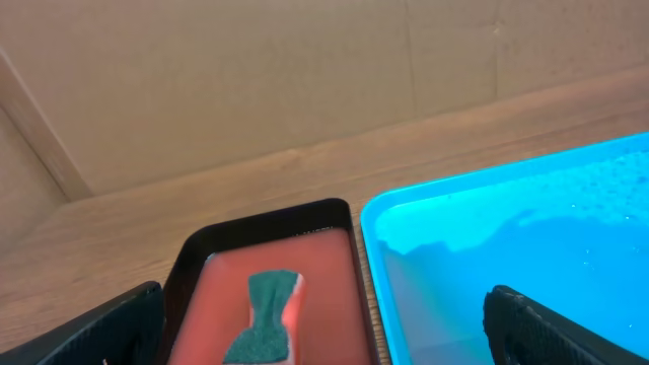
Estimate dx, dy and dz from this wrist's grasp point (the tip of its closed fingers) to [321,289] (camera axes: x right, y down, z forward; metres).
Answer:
(-0.003, 0.066, 0.214)

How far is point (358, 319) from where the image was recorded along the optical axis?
27.2 centimetres

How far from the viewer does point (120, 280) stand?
0.403 m

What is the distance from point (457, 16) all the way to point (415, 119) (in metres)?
0.179

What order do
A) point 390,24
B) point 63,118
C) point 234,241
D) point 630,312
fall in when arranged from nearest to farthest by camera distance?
point 630,312
point 234,241
point 390,24
point 63,118

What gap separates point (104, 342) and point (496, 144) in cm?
50.0

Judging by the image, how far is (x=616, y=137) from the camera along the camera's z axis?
1.349 feet

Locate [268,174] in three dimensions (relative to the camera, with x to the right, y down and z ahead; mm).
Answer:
(-98, -14, 560)

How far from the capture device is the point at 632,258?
0.261 m

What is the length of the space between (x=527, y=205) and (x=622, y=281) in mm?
109

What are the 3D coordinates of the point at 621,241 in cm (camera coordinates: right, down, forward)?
(25.0, 5.0, 27.6)

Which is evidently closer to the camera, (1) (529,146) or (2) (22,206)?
(1) (529,146)

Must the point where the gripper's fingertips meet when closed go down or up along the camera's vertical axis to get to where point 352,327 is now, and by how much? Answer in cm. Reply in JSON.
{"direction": "down", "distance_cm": 8.4}

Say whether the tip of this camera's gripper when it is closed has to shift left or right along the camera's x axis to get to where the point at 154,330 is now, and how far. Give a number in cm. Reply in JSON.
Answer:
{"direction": "left", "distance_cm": 4.6}

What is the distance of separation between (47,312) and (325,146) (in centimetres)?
45.0

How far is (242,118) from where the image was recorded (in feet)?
1.982

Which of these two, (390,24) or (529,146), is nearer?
(529,146)

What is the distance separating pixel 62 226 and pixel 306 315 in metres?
0.537

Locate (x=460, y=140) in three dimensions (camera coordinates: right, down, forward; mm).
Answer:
(206, -66, 501)

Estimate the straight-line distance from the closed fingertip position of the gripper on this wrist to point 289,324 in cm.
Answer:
17.6

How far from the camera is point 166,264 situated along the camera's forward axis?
40.9cm

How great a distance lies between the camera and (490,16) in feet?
1.757

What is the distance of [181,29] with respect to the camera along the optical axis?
532mm

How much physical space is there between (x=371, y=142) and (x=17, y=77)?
618 millimetres

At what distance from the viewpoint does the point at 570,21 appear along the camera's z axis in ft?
1.785

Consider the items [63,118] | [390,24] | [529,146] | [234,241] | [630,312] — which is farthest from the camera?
[63,118]

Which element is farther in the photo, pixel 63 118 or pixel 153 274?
pixel 63 118
